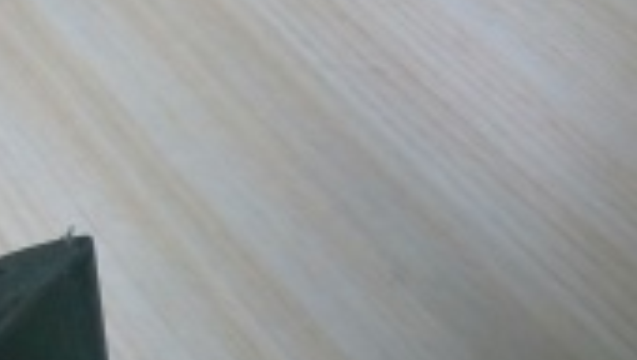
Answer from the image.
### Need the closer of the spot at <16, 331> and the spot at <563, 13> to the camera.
the spot at <16, 331>

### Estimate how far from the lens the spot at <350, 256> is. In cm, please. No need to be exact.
13 cm

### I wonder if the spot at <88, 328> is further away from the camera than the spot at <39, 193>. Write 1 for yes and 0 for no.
0

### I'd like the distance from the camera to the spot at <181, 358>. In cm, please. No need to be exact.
12 cm

